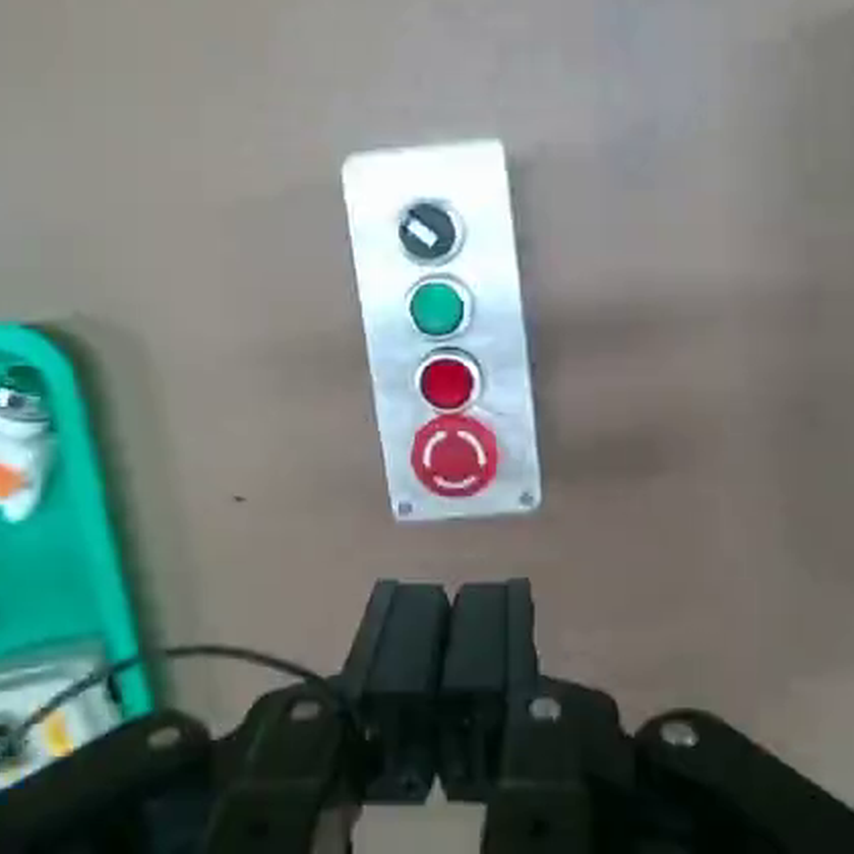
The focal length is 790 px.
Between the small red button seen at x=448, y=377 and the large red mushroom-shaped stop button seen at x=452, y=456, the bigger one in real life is the large red mushroom-shaped stop button.
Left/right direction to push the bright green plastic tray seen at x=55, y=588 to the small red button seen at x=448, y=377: right.
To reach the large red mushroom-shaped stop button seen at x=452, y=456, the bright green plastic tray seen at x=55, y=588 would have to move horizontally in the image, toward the right.
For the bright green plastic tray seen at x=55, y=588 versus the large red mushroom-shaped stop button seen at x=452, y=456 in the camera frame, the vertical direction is down.
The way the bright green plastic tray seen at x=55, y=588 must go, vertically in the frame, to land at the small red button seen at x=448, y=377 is up.
